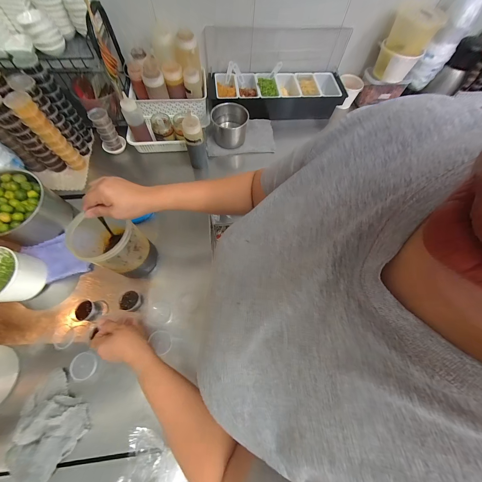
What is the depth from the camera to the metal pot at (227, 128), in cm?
69.4
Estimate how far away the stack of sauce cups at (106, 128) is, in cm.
62.8
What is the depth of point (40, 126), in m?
0.531
